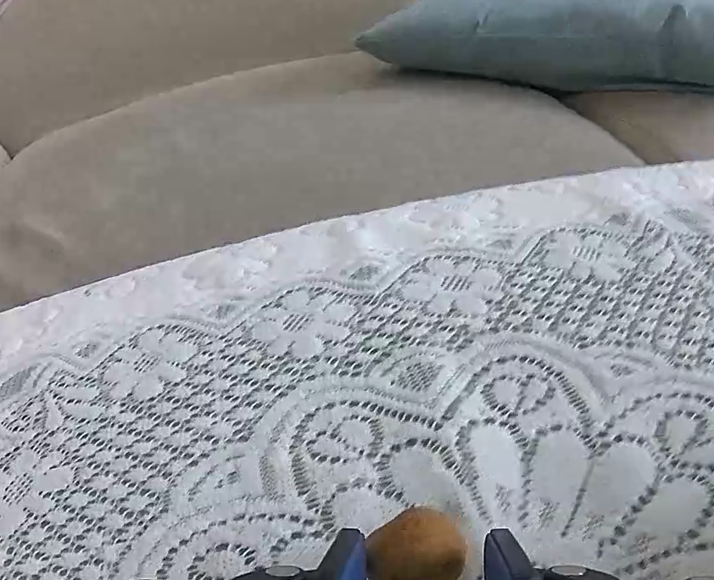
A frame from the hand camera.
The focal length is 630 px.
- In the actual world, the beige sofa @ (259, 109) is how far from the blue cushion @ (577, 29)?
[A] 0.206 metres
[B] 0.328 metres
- [B]
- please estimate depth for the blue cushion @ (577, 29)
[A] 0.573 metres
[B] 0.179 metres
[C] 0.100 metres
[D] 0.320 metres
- [A]
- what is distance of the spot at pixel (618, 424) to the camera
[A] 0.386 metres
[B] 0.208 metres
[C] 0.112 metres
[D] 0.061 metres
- [B]
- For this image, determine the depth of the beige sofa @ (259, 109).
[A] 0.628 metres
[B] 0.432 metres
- [A]
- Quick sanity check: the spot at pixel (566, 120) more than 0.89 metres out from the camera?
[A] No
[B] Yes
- [A]
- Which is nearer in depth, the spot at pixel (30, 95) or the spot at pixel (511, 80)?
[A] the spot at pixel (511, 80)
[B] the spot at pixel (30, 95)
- [A]
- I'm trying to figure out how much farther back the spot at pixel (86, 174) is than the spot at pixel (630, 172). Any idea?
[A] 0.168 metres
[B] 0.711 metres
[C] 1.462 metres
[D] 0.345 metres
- [A]
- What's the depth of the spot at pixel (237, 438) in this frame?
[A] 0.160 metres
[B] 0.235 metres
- [B]
